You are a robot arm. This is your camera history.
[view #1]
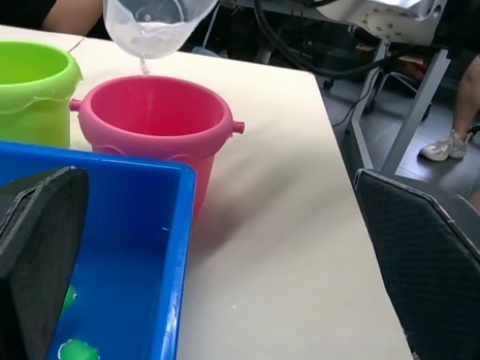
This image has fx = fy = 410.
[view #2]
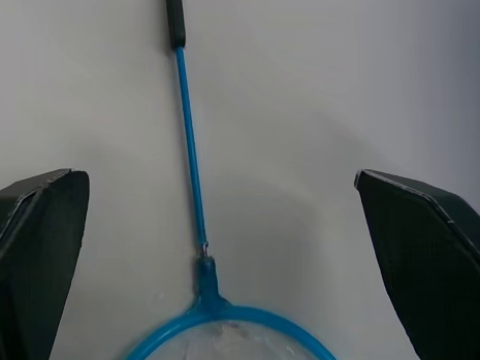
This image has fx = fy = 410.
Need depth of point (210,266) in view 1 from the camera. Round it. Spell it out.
thirty-one centimetres
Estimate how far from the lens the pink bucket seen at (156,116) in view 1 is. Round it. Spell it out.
thirty-six centimetres
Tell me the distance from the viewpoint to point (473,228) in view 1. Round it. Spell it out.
seven centimetres
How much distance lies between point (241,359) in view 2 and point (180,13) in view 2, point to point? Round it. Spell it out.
ten centimetres
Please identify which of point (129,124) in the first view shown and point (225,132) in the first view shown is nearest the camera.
point (225,132) in the first view shown
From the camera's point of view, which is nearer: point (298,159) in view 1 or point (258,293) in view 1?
point (258,293) in view 1
